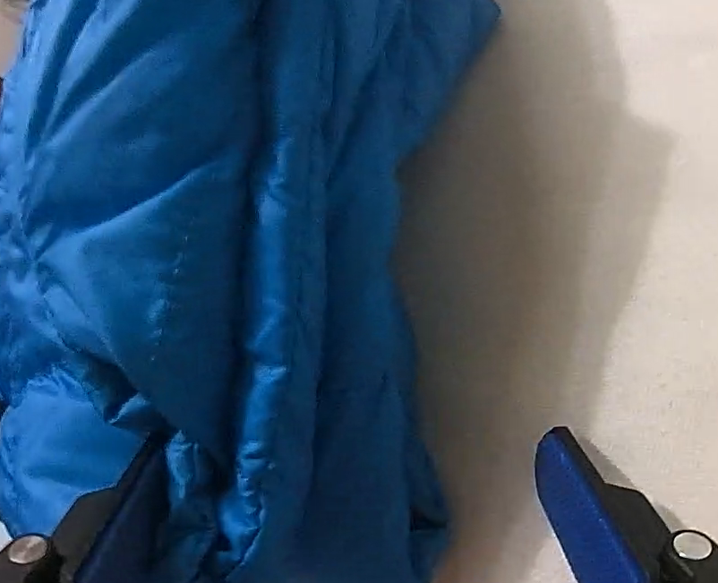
lens-to-jacket at pixel (199, 180) distance (cm):
9.6
depth to the spot at pixel (696, 363) (cm):
10.6
depth at the spot at pixel (555, 509) (cm):
10.2
the spot at pixel (644, 547)/the spot at pixel (200, 389) closer to camera:
spot at pixel (644, 547)
